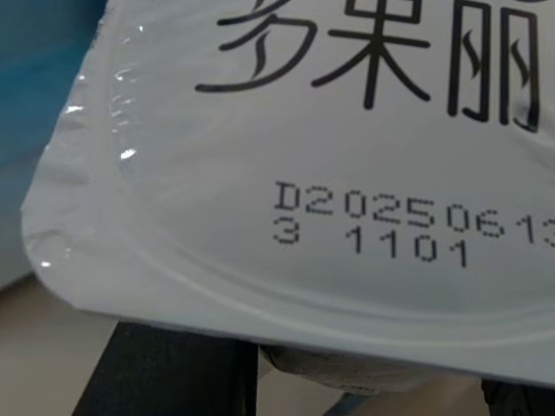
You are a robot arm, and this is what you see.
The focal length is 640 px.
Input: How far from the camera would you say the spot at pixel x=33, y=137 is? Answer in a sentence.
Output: The camera is separated from the spot at pixel x=33, y=137 by 49.1 centimeters.
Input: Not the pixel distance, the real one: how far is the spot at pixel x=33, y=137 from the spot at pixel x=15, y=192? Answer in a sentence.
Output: Measured point to point, the spot at pixel x=33, y=137 and the spot at pixel x=15, y=192 are 6.4 centimeters apart.
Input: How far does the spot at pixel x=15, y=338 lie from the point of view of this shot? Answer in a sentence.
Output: The camera's distance to the spot at pixel x=15, y=338 comes out to 42.0 centimeters.
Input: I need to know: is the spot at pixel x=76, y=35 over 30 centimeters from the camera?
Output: Yes.
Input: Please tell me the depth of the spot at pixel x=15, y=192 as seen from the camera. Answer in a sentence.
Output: The distance from the camera to the spot at pixel x=15, y=192 is 44.5 centimeters.
